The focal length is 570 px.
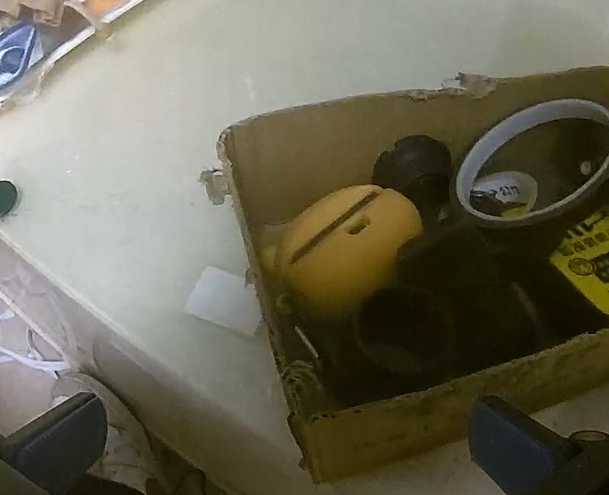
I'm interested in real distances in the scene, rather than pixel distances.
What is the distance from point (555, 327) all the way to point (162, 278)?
0.623 ft

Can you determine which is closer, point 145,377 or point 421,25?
point 145,377

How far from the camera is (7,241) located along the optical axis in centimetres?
29.8

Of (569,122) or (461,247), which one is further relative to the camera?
(569,122)

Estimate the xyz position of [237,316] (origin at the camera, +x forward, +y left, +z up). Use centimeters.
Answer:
(26.8, 3.2, -3.3)

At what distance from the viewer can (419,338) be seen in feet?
0.675

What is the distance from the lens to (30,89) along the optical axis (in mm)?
363

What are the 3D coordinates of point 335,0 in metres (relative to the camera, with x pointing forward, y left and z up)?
(0.435, -0.026, 0.203)

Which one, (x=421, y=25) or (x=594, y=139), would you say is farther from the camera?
(x=421, y=25)

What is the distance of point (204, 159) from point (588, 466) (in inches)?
11.23

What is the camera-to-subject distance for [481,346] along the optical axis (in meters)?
0.209

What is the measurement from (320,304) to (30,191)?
0.206 m

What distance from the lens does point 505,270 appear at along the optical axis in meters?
0.228

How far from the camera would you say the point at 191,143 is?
13.33 inches

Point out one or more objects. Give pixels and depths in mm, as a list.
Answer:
- yellow rounded case [343, 250]: 228 mm
- tape roll [538, 174]: 254 mm
- cardboard box [395, 429]: 180 mm

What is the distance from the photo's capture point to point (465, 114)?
26.0 centimetres

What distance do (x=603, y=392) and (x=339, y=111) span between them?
0.179 meters

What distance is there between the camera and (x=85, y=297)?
10.89 inches
